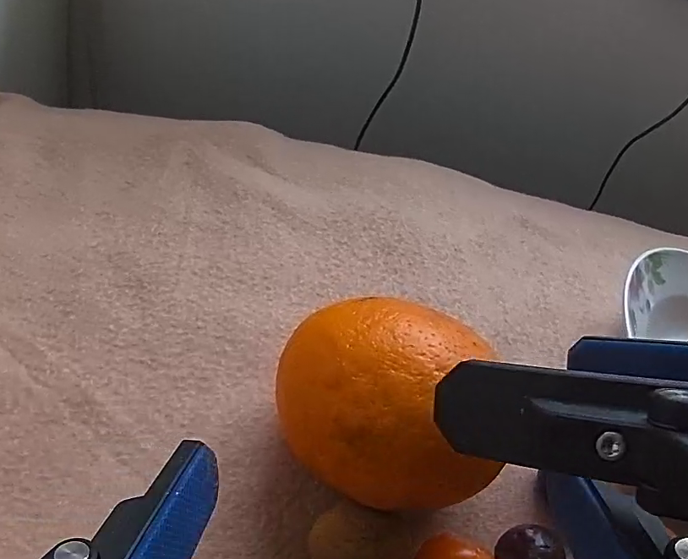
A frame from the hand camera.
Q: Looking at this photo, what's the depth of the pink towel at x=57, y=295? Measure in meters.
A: Around 0.176 m.
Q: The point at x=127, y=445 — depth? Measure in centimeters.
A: Around 14.7 cm.
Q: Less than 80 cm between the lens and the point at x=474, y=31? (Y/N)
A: Y.
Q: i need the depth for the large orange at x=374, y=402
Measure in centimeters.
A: Around 12.1 cm.
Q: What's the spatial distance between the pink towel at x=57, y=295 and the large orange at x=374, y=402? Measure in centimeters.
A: Around 13.1 cm.
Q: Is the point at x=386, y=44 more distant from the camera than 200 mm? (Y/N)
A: Y.
